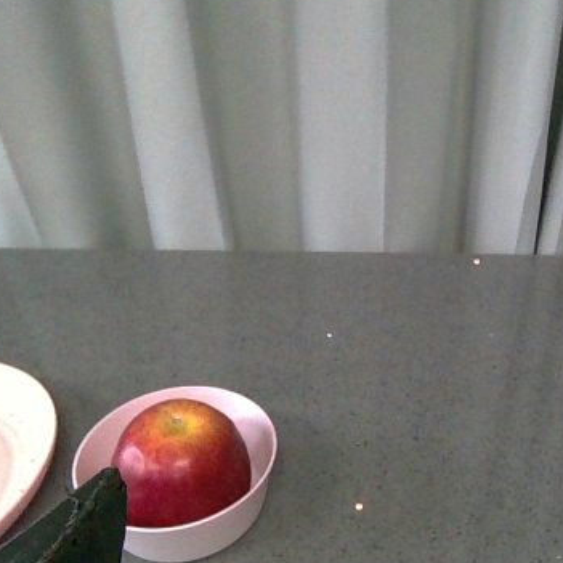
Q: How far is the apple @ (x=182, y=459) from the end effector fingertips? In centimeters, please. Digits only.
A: 27.1
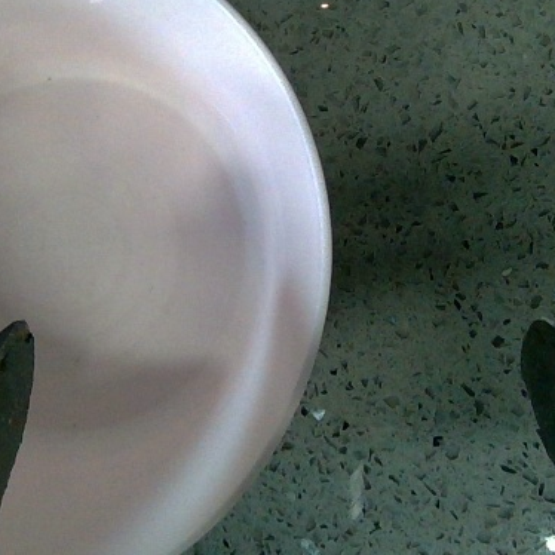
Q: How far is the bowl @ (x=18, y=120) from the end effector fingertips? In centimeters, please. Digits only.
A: 8.4
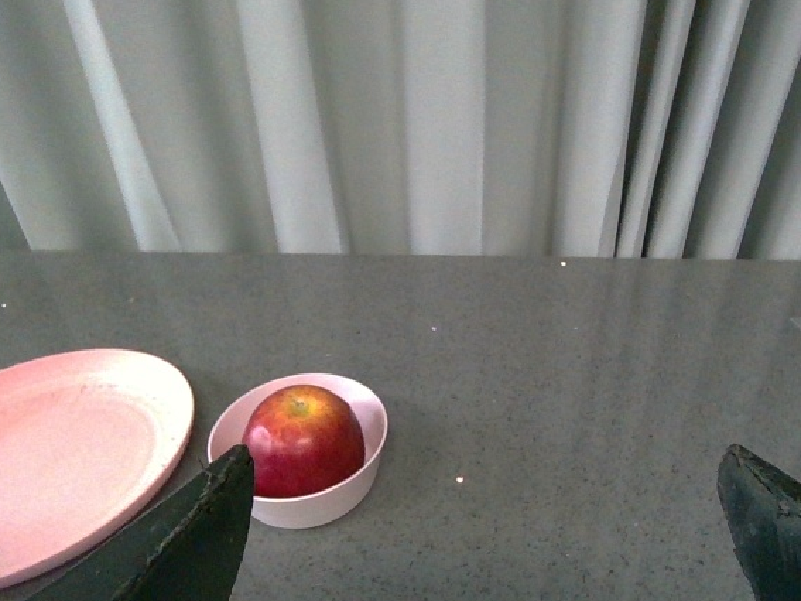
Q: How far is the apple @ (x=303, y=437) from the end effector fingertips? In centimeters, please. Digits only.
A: 27.0
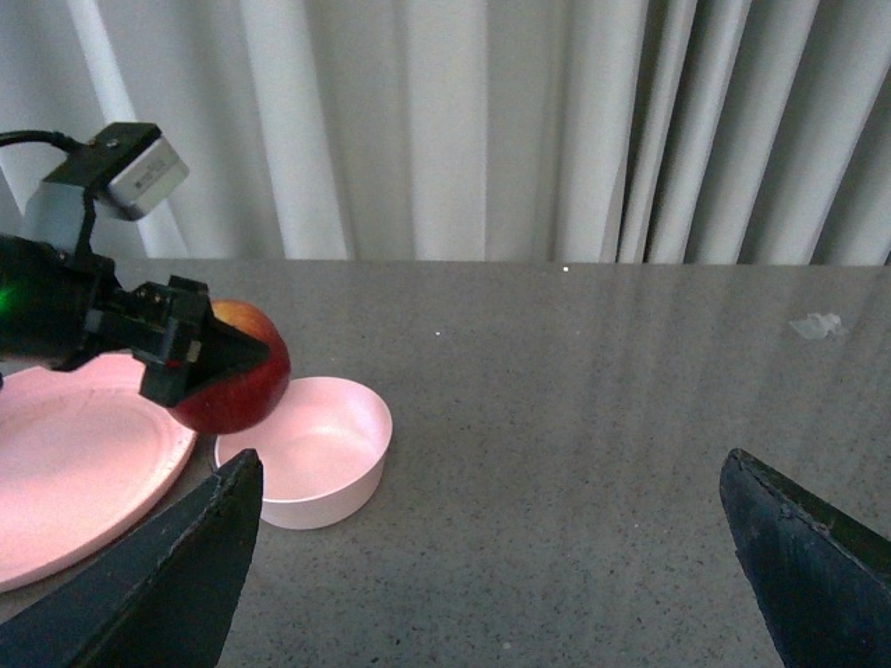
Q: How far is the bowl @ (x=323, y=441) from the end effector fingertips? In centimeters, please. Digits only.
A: 35.8
